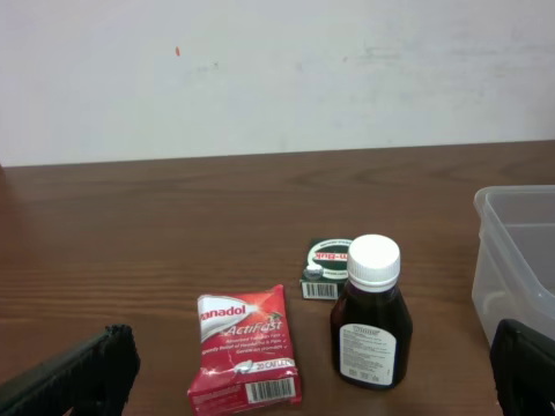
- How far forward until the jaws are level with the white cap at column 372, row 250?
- Approximately 11.1cm.
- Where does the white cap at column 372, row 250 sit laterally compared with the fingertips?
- 3.9cm to the right.
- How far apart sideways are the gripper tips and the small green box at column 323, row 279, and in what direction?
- Roughly 1.6cm to the right.
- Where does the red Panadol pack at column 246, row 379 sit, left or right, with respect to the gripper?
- I'm going with left.
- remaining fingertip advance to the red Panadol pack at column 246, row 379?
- 9.4cm along the approach axis.
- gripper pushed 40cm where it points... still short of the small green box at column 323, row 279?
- no
